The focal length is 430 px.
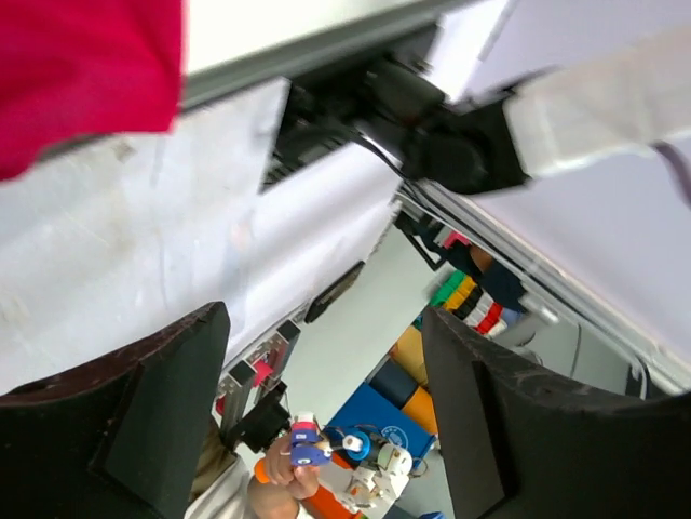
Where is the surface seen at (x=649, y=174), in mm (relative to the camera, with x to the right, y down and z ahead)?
(376, -107, 504)

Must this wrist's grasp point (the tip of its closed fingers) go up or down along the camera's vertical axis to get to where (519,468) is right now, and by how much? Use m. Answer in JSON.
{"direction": "down", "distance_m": 0.017}

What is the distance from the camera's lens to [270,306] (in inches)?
23.77

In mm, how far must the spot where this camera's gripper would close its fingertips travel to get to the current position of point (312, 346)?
1997

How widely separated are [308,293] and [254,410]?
12.40 inches

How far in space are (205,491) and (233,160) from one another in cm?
81.4

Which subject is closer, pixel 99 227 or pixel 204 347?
pixel 204 347

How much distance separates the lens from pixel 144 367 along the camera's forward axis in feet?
0.290

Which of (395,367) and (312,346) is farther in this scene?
(395,367)

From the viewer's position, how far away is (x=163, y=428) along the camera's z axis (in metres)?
0.098

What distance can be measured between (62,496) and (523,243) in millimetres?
646

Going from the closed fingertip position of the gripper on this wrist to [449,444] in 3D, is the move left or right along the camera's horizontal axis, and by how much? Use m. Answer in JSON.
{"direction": "right", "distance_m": 0.035}

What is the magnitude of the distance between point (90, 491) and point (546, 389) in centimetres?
8.0

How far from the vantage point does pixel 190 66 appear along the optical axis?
20.2 centimetres

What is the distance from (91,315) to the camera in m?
0.274

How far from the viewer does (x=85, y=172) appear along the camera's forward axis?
0.626 ft

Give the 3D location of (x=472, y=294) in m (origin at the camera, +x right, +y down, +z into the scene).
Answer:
(0.840, 0.192, 2.634)

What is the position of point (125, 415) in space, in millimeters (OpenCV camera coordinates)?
(-41, 29, 81)

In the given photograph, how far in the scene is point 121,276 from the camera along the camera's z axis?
0.888 feet

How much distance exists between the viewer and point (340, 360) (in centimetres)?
211.1

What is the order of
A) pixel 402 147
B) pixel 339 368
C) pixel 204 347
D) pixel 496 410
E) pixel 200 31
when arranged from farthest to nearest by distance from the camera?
pixel 339 368 → pixel 402 147 → pixel 200 31 → pixel 204 347 → pixel 496 410

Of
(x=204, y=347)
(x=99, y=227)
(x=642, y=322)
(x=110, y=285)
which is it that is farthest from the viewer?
(x=642, y=322)

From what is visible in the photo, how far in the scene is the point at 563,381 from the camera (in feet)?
0.263

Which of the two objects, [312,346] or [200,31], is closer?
[200,31]

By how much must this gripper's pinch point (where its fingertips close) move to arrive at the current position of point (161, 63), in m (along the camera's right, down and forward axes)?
(-0.066, -0.098, 0.020)

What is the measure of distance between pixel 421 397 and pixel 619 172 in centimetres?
201.8

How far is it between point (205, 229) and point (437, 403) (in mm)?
240
